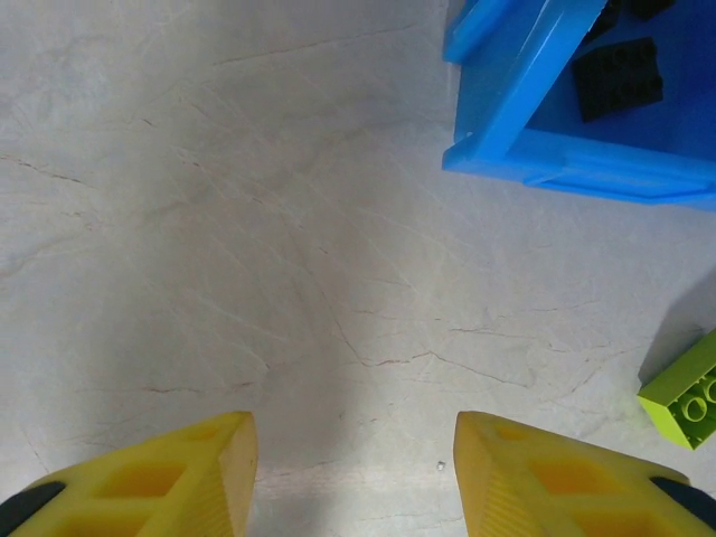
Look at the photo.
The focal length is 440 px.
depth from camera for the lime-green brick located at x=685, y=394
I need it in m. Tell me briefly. The lime-green brick located at x=685, y=394 appears at a camera distance of 0.234 m.
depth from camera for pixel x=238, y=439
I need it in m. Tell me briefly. Pixel x=238, y=439 appears at a camera distance of 0.080 m.
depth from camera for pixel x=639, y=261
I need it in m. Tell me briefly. Pixel x=639, y=261 appears at a camera distance of 0.246 m.
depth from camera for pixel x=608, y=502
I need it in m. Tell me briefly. Pixel x=608, y=502 appears at a camera distance of 0.057 m.
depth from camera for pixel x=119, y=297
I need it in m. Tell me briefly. Pixel x=119, y=297 appears at a camera distance of 0.199 m.
